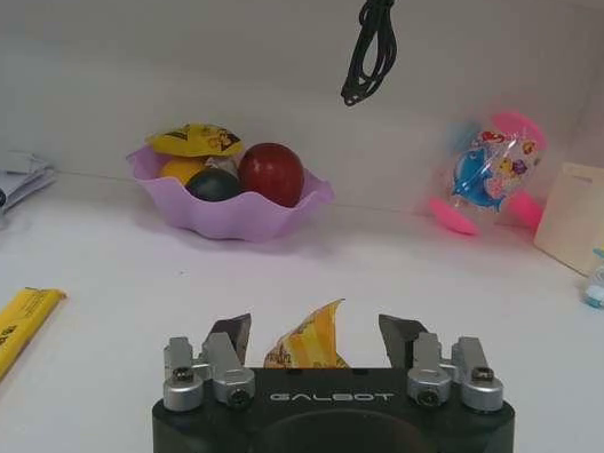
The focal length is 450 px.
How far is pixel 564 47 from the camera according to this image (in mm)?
631

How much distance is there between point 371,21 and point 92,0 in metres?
0.340

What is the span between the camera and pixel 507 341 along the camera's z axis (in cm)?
36.6

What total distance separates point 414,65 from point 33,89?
1.542 feet

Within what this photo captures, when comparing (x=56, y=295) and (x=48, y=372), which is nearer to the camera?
(x=48, y=372)

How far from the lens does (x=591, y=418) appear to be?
292 millimetres

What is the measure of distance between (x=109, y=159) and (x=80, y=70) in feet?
0.351

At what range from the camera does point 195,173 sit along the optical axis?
1.515 ft

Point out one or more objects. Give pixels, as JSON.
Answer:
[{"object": "packet", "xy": [307, 344]}, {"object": "black cable", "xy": [378, 30]}]

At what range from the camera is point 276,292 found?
36.9 centimetres

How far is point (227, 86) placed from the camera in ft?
1.810

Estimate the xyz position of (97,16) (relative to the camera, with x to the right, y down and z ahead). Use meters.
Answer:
(-0.228, -0.235, 0.493)

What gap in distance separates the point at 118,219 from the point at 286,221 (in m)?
0.167

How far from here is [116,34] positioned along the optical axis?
1.651 feet

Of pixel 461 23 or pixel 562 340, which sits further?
pixel 461 23

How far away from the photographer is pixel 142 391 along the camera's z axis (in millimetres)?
240

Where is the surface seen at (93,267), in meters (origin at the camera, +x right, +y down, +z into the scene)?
(-0.162, 0.032, 0.344)

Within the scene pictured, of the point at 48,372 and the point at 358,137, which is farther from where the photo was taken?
the point at 358,137
